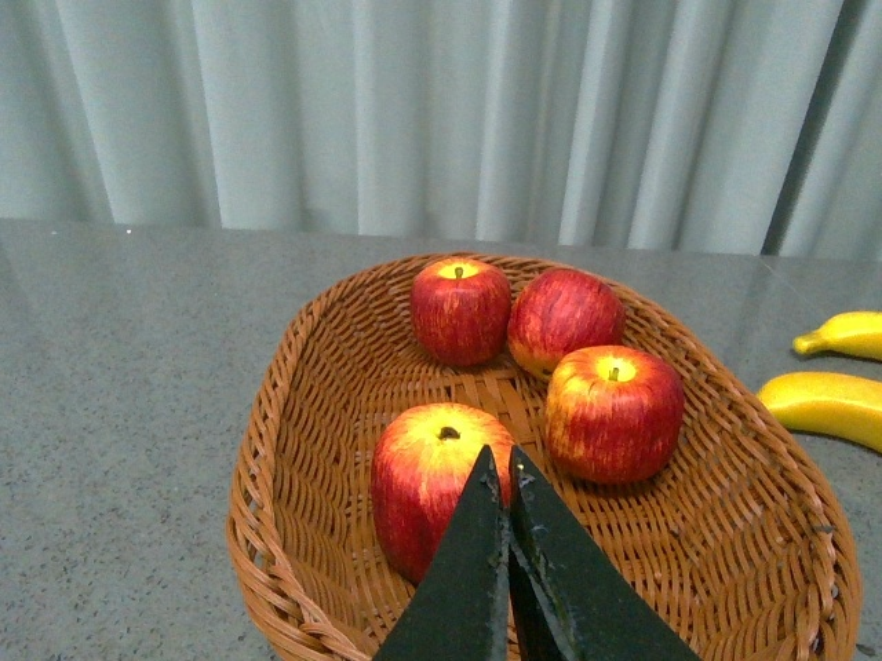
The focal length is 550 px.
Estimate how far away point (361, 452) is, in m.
0.312
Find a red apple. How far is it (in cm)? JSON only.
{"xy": [430, 446], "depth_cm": 22.1}
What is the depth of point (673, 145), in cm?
60.2
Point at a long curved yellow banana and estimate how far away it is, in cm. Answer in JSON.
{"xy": [816, 402], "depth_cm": 34.3}
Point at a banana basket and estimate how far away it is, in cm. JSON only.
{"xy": [733, 543], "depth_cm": 23.5}
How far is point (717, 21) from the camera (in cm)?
54.9
